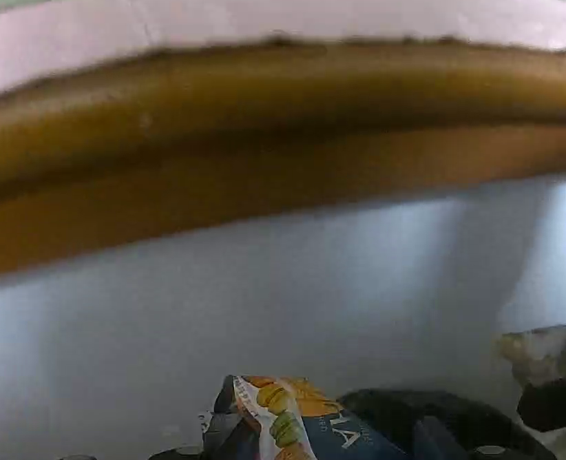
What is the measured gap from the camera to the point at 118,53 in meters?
0.126

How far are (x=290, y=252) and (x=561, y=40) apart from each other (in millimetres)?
151

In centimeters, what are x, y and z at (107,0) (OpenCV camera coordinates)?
(-6.4, -8.3, 16.5)

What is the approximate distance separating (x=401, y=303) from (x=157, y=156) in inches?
7.48

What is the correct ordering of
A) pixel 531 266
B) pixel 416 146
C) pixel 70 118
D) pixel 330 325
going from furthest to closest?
pixel 531 266 > pixel 330 325 > pixel 416 146 > pixel 70 118

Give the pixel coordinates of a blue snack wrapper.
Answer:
[306, 447]

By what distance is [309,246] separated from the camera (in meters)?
0.236

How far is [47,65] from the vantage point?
12.1cm

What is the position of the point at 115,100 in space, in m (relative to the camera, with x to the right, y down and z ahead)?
(-0.043, -0.034, 0.125)

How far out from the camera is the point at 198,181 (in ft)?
0.541

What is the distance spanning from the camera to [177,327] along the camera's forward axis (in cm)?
23.7

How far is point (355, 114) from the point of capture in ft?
0.517

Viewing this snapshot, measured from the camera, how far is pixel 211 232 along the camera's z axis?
0.687 ft

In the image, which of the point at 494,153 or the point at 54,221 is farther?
the point at 494,153

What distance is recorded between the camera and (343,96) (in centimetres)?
14.9

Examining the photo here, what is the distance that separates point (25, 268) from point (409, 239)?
180 millimetres

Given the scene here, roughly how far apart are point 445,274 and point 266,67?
0.196 m

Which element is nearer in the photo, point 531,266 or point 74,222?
point 74,222
